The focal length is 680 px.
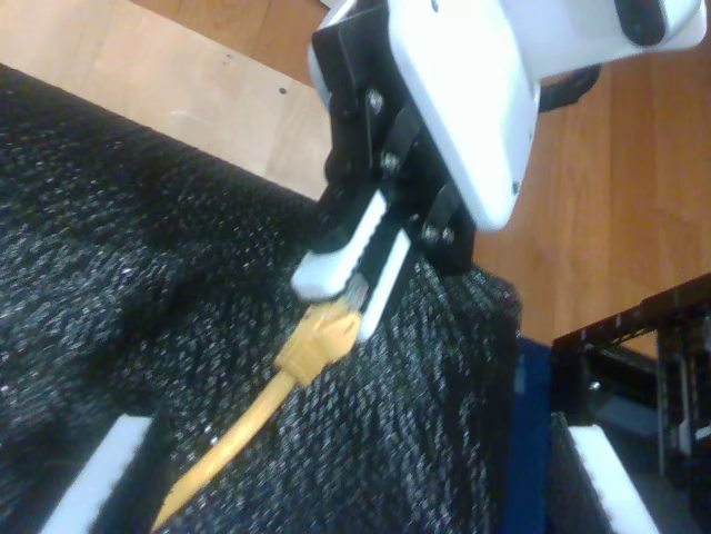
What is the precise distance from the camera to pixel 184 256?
499mm

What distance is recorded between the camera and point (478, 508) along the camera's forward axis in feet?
1.81

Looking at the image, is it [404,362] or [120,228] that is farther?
[404,362]

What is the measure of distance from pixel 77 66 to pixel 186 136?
0.12 metres

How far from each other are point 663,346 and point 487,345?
5.65 inches

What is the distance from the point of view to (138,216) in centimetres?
49.2

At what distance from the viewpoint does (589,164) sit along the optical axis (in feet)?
7.12

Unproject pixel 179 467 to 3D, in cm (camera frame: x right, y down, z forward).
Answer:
(-12.2, 13.5, 45.2)

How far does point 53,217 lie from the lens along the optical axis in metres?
0.46

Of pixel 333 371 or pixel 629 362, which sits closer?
pixel 333 371

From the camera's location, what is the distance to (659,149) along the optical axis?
2.38m

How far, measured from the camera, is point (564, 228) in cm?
201.5

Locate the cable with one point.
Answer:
[317, 339]

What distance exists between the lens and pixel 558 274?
1.94 meters

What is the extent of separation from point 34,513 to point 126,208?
0.683ft

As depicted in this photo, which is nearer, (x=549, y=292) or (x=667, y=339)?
(x=667, y=339)

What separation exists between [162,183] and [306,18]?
160.9 centimetres

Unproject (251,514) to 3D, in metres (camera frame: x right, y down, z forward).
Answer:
(-0.076, 0.169, 0.462)
